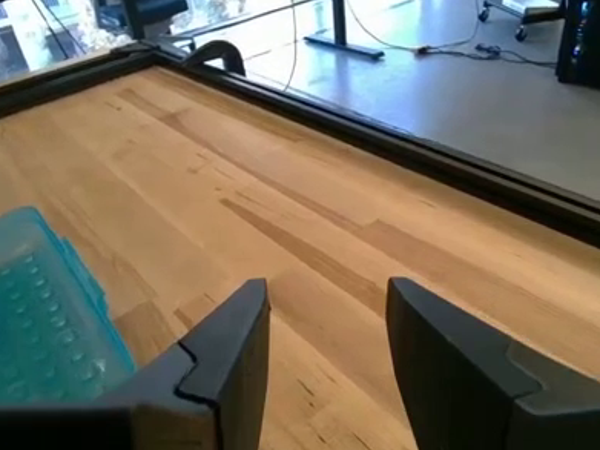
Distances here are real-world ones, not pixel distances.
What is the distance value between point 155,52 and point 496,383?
80.1 centimetres

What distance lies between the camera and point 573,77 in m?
2.60

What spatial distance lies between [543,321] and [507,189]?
11.6 centimetres

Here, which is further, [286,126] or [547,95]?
[547,95]

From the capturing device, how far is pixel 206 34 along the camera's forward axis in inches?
139.28

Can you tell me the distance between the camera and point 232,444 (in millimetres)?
66

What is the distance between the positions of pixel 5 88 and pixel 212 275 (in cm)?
55.6

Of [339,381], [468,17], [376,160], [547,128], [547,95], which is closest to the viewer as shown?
[339,381]

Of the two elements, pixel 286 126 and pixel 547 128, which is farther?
pixel 547 128

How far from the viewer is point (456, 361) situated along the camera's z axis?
0.240 feet

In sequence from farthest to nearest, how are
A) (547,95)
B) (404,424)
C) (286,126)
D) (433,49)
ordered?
1. (433,49)
2. (547,95)
3. (286,126)
4. (404,424)

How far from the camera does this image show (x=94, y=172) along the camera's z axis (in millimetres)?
493

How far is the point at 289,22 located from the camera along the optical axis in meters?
3.70

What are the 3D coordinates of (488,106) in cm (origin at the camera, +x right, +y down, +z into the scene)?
(93.7, -58.9, 248.3)

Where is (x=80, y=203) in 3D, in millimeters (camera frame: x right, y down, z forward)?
(-200, -20, 448)

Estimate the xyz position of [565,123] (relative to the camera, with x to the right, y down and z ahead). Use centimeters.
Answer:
(120.5, -46.1, 227.3)

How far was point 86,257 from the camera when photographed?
0.38 metres

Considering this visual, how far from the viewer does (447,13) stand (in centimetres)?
380.1

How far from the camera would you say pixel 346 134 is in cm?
49.9

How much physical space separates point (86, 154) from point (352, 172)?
0.29m

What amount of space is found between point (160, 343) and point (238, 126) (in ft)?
1.00

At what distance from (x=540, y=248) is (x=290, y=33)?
11.792 feet

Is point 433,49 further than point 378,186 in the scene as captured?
Yes
